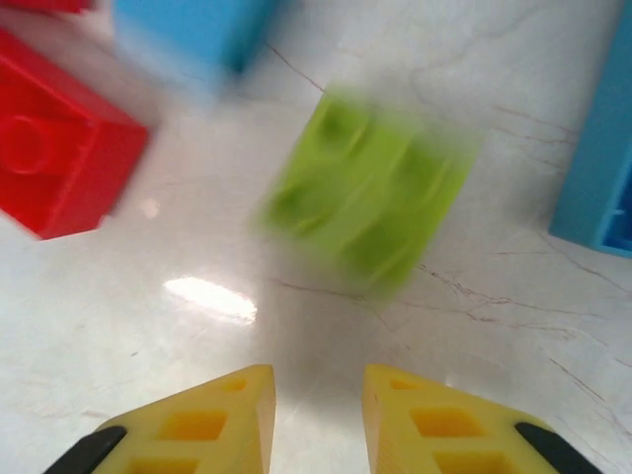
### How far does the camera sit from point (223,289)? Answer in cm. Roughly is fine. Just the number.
11

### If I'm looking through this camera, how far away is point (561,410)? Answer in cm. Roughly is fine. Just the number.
10

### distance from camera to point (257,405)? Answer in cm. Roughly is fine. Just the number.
7

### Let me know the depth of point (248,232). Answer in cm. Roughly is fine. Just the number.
10

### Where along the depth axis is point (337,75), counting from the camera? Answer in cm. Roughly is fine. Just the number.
10

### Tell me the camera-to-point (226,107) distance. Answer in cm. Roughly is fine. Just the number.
10

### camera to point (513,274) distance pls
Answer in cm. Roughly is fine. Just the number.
10

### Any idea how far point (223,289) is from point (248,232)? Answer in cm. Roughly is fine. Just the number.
2

